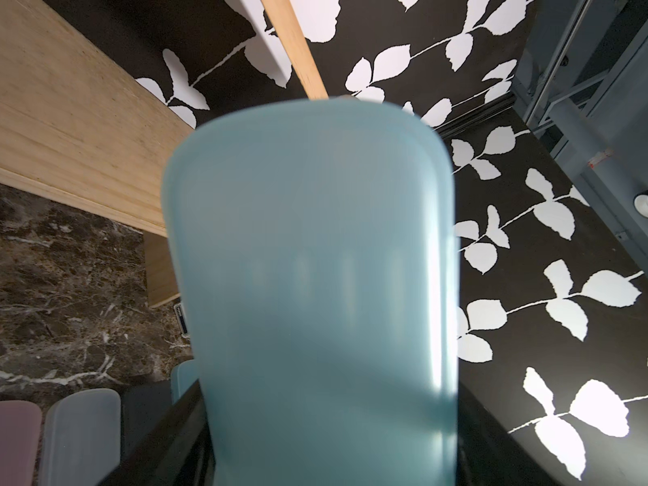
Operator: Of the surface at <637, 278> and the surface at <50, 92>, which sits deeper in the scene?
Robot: surface at <637, 278>
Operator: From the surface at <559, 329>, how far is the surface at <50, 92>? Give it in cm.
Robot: 92.3
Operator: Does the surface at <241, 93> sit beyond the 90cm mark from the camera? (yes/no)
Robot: No.
